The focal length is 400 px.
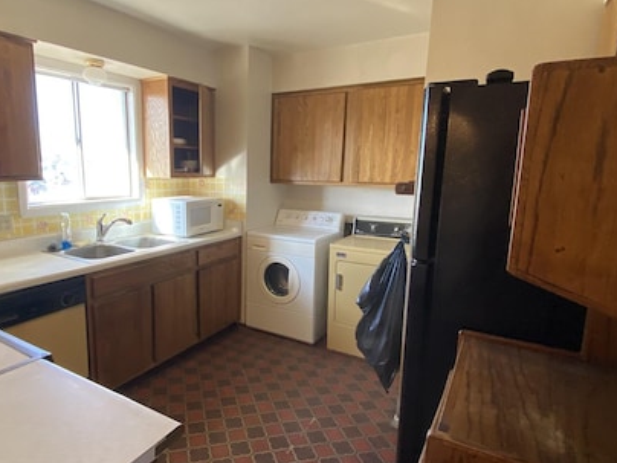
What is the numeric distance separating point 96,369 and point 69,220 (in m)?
1.04

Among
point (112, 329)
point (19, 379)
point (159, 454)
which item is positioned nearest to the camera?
point (159, 454)

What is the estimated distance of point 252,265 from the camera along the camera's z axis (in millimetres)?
3435

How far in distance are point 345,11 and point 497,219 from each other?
1.88 metres

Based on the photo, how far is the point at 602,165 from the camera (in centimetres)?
72

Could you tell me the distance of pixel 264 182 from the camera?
3647mm

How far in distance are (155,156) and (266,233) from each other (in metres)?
1.14

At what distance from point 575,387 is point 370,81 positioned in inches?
106

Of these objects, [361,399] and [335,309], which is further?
[335,309]

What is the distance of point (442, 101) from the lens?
1381mm

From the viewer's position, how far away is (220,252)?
10.5 feet

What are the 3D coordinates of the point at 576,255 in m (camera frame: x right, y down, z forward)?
(0.45, 0.04, 0.75)

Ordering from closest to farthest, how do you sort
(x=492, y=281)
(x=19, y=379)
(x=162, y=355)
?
(x=19, y=379)
(x=492, y=281)
(x=162, y=355)

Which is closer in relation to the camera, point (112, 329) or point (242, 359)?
point (112, 329)

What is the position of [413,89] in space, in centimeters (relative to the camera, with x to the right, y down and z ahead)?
(76, -107, 312)

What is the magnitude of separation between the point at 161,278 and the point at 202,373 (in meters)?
0.74

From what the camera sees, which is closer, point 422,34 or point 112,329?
point 112,329

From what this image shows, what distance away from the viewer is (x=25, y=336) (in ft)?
5.80

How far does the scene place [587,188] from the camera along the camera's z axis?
73cm

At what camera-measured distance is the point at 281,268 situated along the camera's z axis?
3433 mm

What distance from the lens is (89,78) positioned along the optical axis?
258 centimetres

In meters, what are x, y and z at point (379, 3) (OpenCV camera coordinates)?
(0.41, -1.38, 2.49)

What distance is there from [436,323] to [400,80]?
7.46ft
